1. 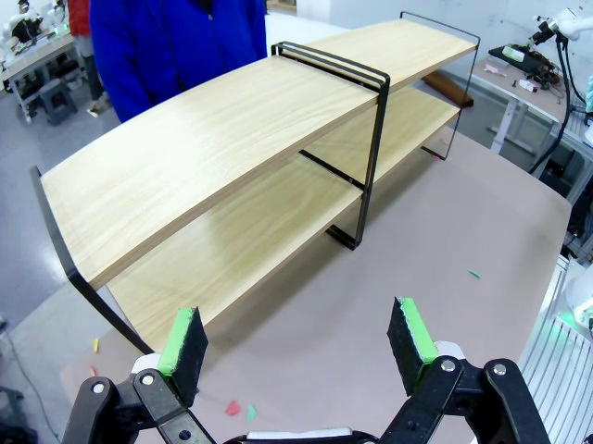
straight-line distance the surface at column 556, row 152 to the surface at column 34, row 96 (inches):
198.1
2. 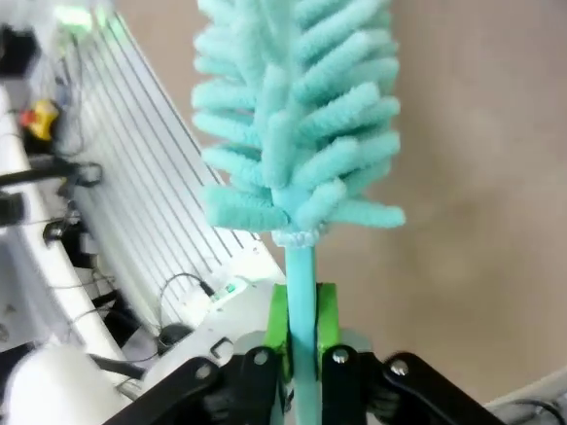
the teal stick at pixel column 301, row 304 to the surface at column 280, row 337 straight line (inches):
0.5
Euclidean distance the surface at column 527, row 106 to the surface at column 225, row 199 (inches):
10.0
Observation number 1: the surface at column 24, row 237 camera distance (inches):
71.4
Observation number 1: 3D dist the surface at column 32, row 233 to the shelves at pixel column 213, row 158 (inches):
92.3
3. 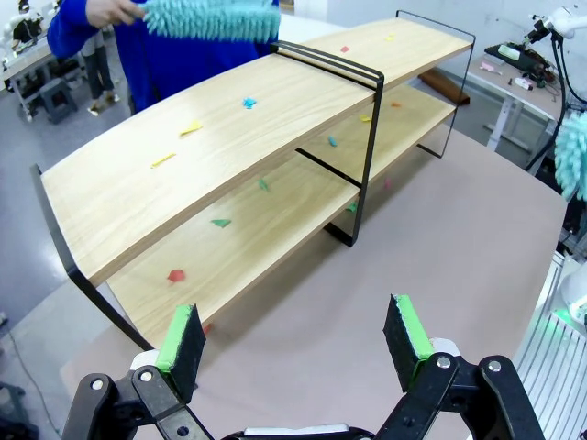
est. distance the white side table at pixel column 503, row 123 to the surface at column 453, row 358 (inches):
78.9
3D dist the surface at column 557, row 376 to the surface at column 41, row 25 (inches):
191.2
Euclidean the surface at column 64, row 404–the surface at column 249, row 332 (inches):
54.2
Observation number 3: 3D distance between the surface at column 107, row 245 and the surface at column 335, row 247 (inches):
18.9
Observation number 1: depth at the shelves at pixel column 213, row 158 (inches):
12.6
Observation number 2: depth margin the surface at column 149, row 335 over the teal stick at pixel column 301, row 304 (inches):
23.5
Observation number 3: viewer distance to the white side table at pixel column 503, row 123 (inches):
62.9
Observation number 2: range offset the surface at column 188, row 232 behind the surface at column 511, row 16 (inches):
15.5
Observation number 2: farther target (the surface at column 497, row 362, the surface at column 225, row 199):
surface at column 497, row 362
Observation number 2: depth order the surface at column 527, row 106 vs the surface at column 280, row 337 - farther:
surface at column 527, row 106
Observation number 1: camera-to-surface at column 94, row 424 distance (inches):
2.7
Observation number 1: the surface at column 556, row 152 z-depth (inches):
75.2
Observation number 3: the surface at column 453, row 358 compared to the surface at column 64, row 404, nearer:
surface at column 453, row 358
